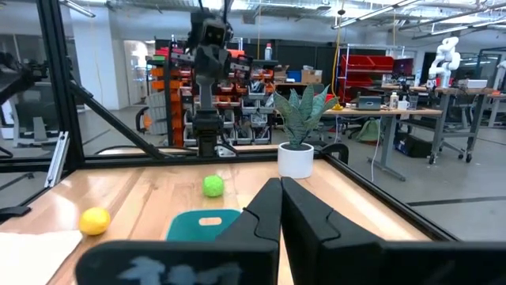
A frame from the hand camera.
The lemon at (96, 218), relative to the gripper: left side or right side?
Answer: Left.
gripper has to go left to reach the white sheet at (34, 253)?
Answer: Yes.
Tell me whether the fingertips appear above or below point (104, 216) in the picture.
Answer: Above.
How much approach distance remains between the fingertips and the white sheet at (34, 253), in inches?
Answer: Around 7.1 in.
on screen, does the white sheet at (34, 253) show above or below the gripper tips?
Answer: Below.
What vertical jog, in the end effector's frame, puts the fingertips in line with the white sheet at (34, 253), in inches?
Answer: 8.4 in down.
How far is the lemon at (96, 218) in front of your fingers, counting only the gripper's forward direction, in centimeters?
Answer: Around 23.9 cm.
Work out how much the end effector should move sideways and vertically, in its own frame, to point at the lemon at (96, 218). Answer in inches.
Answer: 10.3 in left and 7.8 in down.
